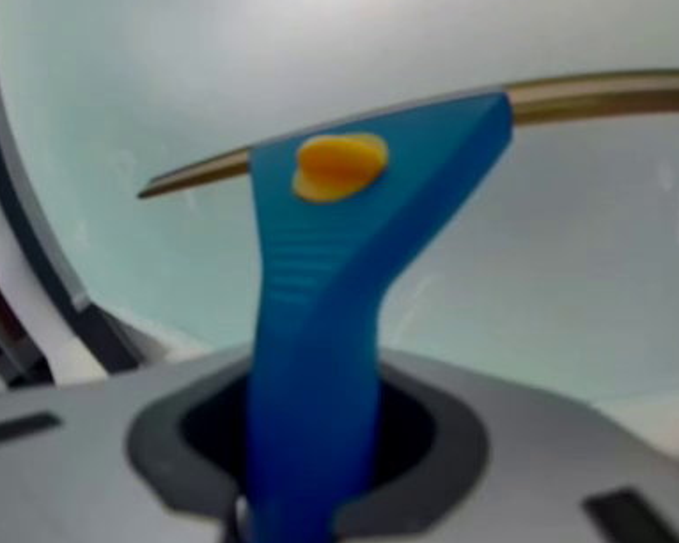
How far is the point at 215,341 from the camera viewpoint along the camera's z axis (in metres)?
0.283

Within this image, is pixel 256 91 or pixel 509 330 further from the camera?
pixel 509 330

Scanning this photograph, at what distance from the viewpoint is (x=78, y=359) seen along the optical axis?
0.989m

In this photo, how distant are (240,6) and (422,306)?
16.2 cm

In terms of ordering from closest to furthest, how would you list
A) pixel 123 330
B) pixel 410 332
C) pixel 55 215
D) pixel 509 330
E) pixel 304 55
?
pixel 304 55
pixel 509 330
pixel 410 332
pixel 55 215
pixel 123 330

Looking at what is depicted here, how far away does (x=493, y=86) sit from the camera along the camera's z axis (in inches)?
2.66

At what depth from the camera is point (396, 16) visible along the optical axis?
6.2 centimetres

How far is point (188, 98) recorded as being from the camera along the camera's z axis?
10.8 cm

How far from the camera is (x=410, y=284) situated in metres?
0.129

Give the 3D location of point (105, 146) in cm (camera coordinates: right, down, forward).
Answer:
(-20.7, -10.2, 16.5)

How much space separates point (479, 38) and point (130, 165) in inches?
9.41

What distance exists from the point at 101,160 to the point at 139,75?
12.8 centimetres

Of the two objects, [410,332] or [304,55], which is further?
[410,332]

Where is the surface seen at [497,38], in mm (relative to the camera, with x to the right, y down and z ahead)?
(52, -68, 57)

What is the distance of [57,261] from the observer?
23.06 inches

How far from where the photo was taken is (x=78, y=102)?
0.482 ft

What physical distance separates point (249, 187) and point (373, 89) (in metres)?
0.081
